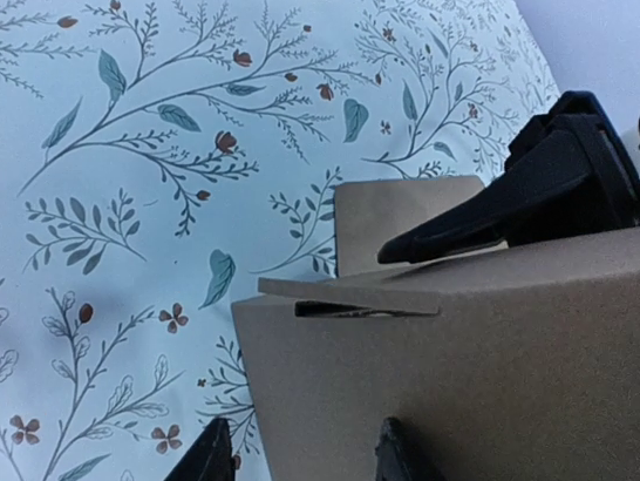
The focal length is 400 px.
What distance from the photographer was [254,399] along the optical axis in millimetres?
174

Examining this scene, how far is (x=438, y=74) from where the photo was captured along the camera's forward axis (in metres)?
0.308

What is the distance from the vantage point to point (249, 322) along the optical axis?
0.542 feet

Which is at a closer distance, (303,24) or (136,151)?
(136,151)

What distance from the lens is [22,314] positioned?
127 millimetres

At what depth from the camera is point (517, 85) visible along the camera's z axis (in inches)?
15.94

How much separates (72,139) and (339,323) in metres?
0.137

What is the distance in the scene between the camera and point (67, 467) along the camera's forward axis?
4.92 inches

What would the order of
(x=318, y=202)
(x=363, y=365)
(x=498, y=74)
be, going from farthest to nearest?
(x=498, y=74) > (x=318, y=202) > (x=363, y=365)

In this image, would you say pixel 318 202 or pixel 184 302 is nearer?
pixel 184 302

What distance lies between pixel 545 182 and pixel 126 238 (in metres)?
0.163

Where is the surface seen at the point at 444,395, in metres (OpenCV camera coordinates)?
(0.027, 0.033, 0.079)

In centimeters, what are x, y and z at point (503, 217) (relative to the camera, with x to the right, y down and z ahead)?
(5.9, -0.7, 11.8)

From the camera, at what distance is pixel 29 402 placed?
122 mm

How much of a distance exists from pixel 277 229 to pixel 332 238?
34mm

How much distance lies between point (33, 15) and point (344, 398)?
0.215 metres

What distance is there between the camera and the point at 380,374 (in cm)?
9.7

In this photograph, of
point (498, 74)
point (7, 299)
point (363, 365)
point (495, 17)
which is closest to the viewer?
point (363, 365)

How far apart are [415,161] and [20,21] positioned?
25.4 cm

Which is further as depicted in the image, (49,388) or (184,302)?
(184,302)

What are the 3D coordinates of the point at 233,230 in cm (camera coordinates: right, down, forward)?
(-4.1, -0.5, 18.6)

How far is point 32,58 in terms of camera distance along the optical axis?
0.138 m

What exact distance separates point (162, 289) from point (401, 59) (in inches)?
9.40
